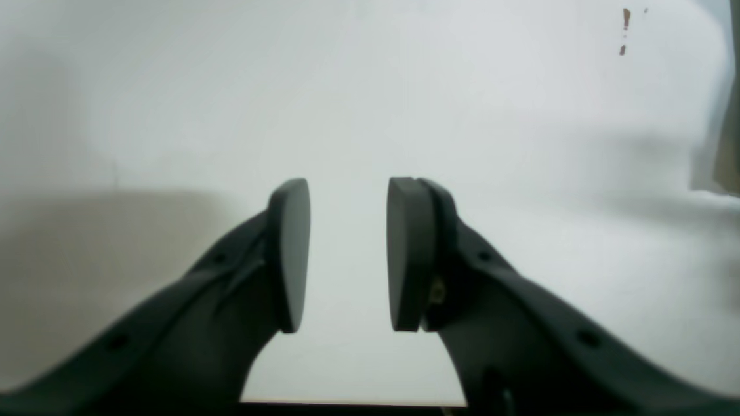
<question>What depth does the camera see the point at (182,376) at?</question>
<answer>It's roughly 6.2 centimetres from the lens.</answer>
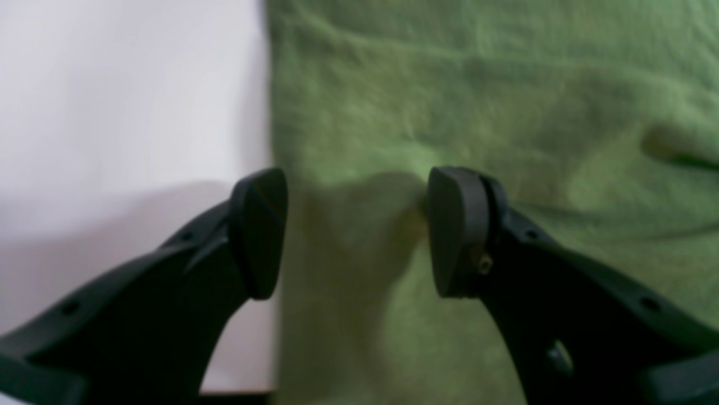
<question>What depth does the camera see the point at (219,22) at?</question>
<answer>It's roughly 15.0 centimetres from the lens.</answer>
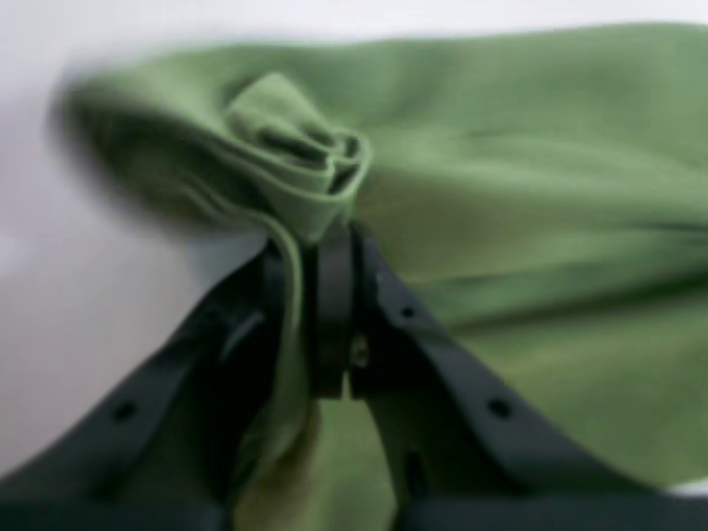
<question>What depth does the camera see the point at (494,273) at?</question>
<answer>It's roughly 13.9 centimetres from the lens.</answer>
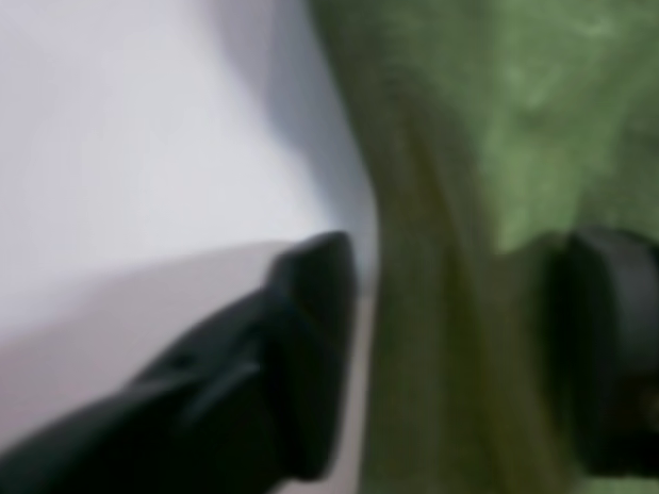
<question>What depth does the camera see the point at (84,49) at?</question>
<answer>It's roughly 14.5 centimetres from the lens.</answer>
